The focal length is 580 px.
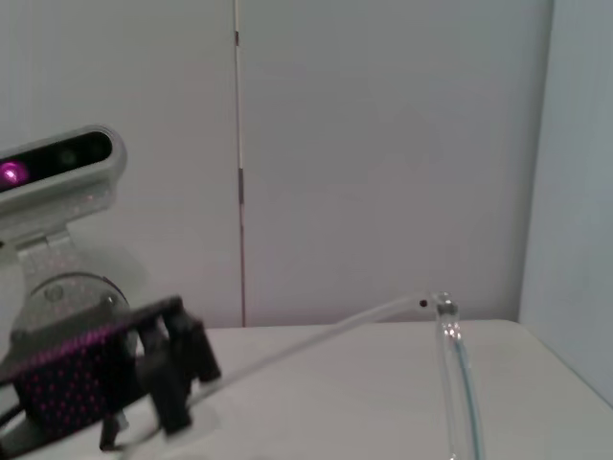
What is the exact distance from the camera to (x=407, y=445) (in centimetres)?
55.0

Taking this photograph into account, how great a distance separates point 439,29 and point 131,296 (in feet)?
1.640

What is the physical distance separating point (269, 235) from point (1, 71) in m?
0.352

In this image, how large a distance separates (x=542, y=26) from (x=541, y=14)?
0.013 metres

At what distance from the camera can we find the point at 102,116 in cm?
66.9

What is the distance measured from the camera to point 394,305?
0.792m

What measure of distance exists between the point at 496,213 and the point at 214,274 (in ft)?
1.244

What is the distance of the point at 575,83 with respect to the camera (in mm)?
670

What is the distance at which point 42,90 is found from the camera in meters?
0.653

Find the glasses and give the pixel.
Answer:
(316, 337)

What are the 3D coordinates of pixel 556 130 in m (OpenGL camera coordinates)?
(0.296, 0.123, -0.709)

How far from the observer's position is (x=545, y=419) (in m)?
0.602

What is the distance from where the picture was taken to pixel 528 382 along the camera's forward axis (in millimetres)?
669

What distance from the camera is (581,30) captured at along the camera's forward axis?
0.652m

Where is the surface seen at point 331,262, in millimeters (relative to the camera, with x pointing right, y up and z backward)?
(25, -40, -763)
